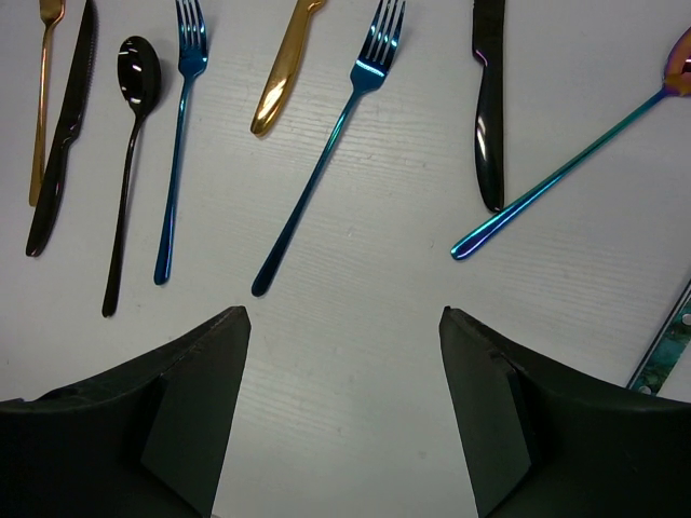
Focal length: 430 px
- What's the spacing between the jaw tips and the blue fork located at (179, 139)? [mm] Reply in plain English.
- Distance from the claw tips to the blue fork located at (179, 139) is estimated at 230 mm.
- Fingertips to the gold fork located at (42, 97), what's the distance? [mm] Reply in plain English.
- The gold fork located at (42, 97) sits 351 mm from the gripper's fingertips.
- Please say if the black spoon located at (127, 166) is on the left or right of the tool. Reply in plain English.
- The black spoon located at (127, 166) is positioned to the gripper's left.
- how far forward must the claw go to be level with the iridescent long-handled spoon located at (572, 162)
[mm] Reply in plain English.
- Along the tool axis, the iridescent long-handled spoon located at (572, 162) sits beyond the tool tip by 125 mm.
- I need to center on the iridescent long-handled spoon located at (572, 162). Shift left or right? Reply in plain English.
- From the hand's current position, the iridescent long-handled spoon located at (572, 162) is to the right.
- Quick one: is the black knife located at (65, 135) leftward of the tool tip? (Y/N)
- Y
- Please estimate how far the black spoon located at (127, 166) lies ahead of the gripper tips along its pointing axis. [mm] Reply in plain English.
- The axial distance from the jaws to the black spoon located at (127, 166) is 179 mm.
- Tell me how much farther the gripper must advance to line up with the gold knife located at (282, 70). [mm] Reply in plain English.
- The forward offset of the gold knife located at (282, 70) from the gripper's fingertips along the tool axis is 210 mm.
